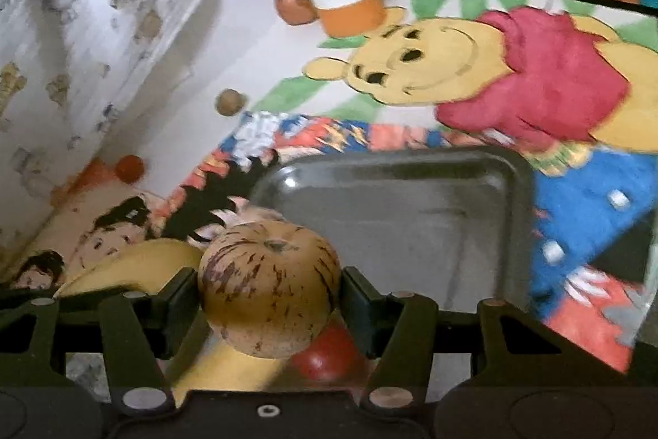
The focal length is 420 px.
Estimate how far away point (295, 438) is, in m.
0.049
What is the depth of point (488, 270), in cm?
20.1
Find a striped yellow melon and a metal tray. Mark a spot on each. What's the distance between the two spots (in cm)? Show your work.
Striped yellow melon: at (268, 279), depth ≈ 12.1 cm
Metal tray: at (437, 223), depth ≈ 24.0 cm
Offset across the image ≈ 10.2 cm
Depth offset = 24.0 − 12.1 = 11.9 cm
Total distance = √(offset across the image² + depth offset²) = √(10.2² + 11.9²) = 15.7 cm
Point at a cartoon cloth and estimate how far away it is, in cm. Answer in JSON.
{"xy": [561, 89], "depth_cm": 27.2}
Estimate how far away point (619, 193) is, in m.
0.177
